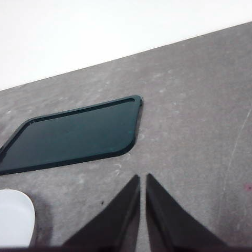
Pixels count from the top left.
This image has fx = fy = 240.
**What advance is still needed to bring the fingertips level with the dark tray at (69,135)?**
274 millimeters.

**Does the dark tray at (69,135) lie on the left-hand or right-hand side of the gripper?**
Left.

